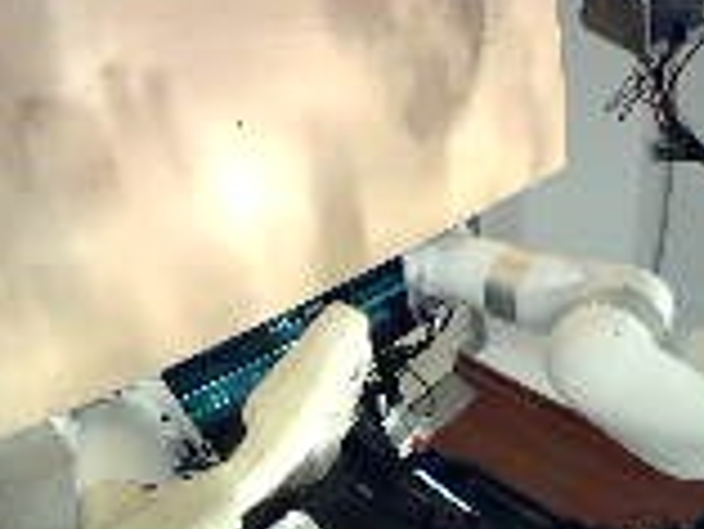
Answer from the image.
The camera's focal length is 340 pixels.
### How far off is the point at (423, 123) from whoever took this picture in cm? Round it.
36 centimetres

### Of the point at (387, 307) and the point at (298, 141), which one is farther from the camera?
The point at (387, 307)

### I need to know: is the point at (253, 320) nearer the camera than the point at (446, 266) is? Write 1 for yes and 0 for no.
1

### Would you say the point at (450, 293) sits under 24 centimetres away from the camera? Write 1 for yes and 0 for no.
0

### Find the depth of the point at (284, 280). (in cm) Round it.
33 centimetres

